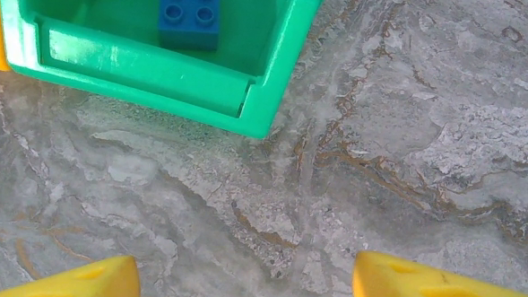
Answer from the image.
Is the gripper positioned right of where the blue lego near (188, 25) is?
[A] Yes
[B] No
A
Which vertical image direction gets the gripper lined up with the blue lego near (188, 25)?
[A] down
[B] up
B
